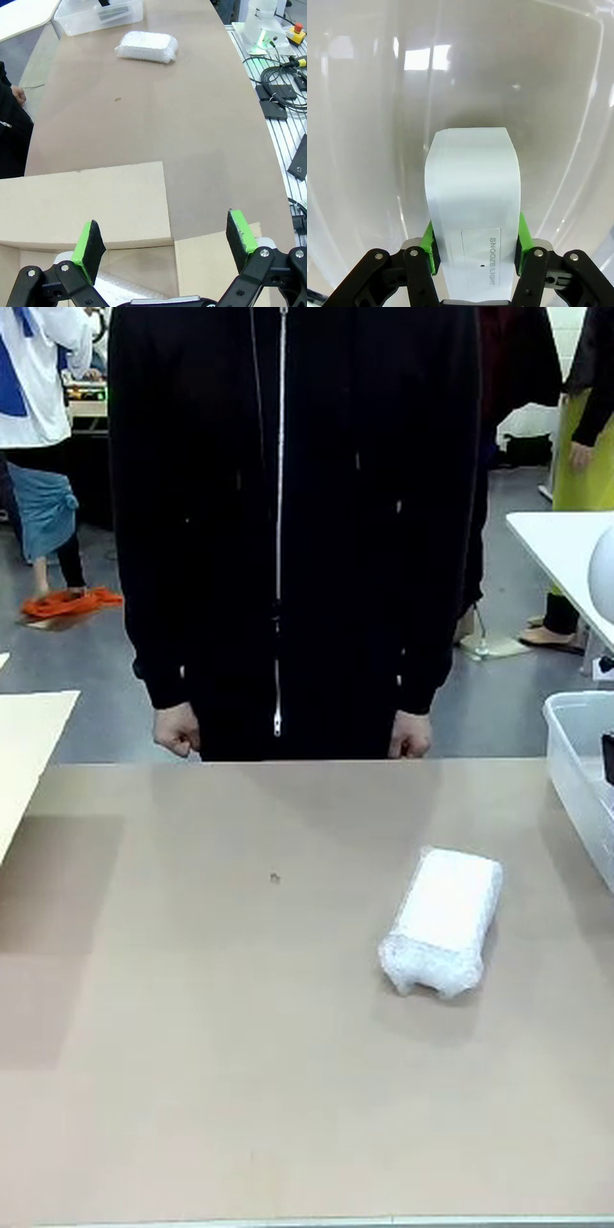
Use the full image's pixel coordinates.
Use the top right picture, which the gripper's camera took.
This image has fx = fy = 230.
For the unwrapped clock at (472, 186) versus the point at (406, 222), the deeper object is the point at (406, 222).
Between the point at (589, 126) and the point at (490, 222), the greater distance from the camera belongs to the point at (589, 126).
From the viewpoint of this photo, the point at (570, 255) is 3.7 inches away.
